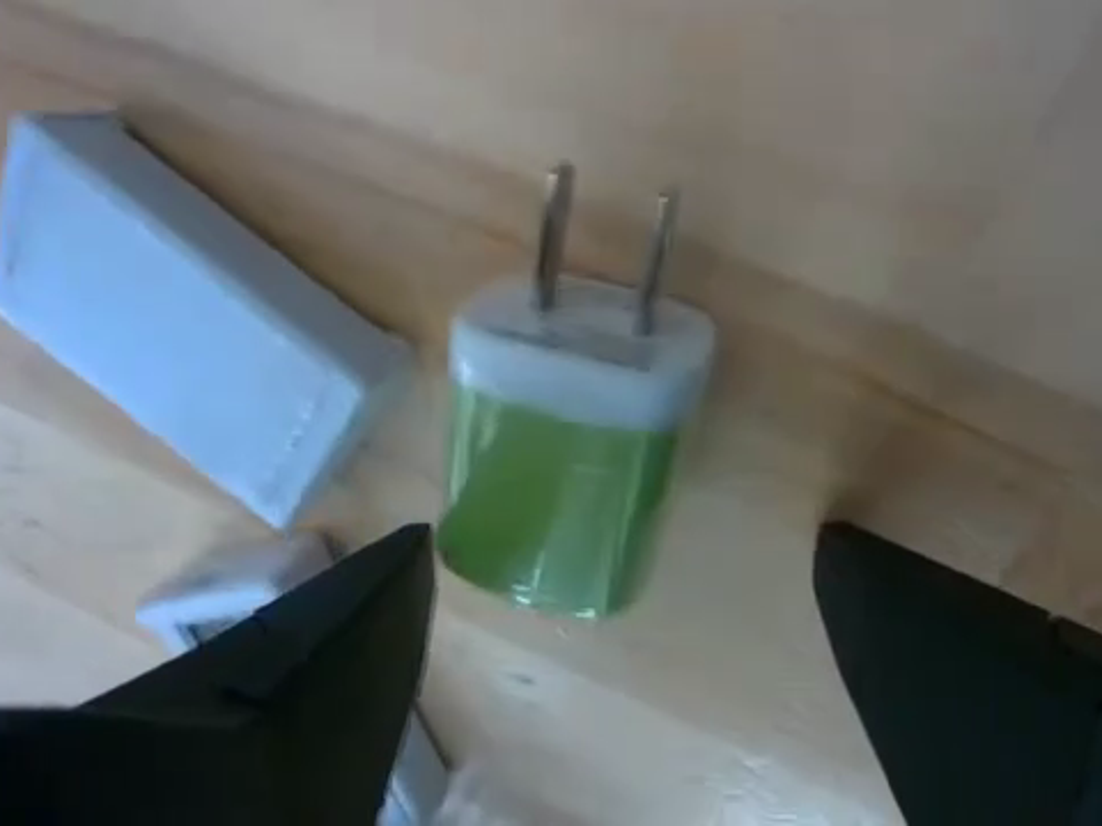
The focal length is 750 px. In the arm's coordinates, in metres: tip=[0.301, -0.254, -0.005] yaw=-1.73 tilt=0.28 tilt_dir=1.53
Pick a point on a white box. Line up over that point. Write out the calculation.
White box: pixel (180, 310)
Where the gripper would land: (633, 549)
Error right in the picture ~ -0.060 m
Error up in the picture ~ 0.036 m
Picture right, in the arm's axes = (cos(yaw), sin(yaw)) = (cos(-1.73), sin(-1.73)) = (-0.159, -0.987)
Picture up, in the arm's axes = (-sin(yaw), cos(yaw)) = (0.987, -0.159)
Move = error right * picture right + error up * picture up = -0.060 * (-0.159, -0.987) + 0.036 * (0.987, -0.159) = (0.045, 0.053) m
Target = tip + move = (0.301, -0.254) + (0.045, 0.053) = (0.346, -0.201) m
Length of the move = sqrt(0.045**2 + 0.053**2) = 0.070 m
Lined up already (within 0.02 m)? 0.070 >= 0.02, so no
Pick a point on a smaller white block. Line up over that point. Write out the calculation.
Smaller white block: pixel (237, 590)
Where the gripper would land: (633, 549)
Error right in the picture ~ -0.066 m
Error up in the picture ~ -0.014 m
Picture right, in the arm's axes = (cos(yaw), sin(yaw)) = (cos(-1.73), sin(-1.73)) = (-0.159, -0.987)
Picture up, in the arm's axes = (-sin(yaw), cos(yaw)) = (0.987, -0.159)
Move = error right * picture right + error up * picture up = -0.066 * (-0.159, -0.987) + (-0.014) * (0.987, -0.159) = (-0.003, 0.067) m
Target = tip + move = (0.301, -0.254) + (-0.003, 0.067) = (0.298, -0.187) m
Length of the move = sqrt((-0.003)**2 + 0.067**2) = 0.067 m
Lined up already (within 0.02 m)? 0.067 >= 0.02, so no
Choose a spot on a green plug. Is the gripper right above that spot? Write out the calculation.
Green plug: pixel (577, 455)
Where the gripper would land: (633, 549)
Error right in the picture ~ -0.003 m
Error up in the picture ~ 0.024 m
Picture right, in the arm's axes = (cos(yaw), sin(yaw)) = (cos(-1.73), sin(-1.73)) = (-0.159, -0.987)
Picture up, in the arm's axes = (-sin(yaw), cos(yaw)) = (0.987, -0.159)
Move = error right * picture right + error up * picture up = -0.003 * (-0.159, -0.987) + 0.024 * (0.987, -0.159) = (0.024, -0.001) m
Target = tip + move = (0.301, -0.254) + (0.024, -0.001) = (0.325, -0.255) m
Length of the move = sqrt(0.024**2 + (-0.001)**2) = 0.024 m
Lined up (within 0.02 m)? 0.024 >= 0.02, so no
